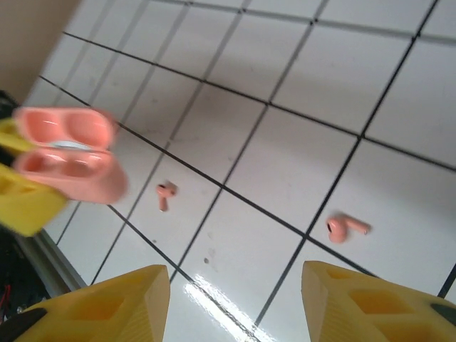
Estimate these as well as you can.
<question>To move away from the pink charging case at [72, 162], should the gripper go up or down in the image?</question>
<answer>Down.</answer>
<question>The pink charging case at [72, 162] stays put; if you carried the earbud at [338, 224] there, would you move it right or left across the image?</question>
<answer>Left.</answer>
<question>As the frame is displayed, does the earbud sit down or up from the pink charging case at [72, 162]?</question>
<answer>Down.</answer>
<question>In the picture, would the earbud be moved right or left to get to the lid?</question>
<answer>Left.</answer>
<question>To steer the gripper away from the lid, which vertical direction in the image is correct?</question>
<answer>Down.</answer>
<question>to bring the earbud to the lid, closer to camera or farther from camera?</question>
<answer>Closer.</answer>
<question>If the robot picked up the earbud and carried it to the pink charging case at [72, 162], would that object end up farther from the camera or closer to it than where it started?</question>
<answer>Closer.</answer>
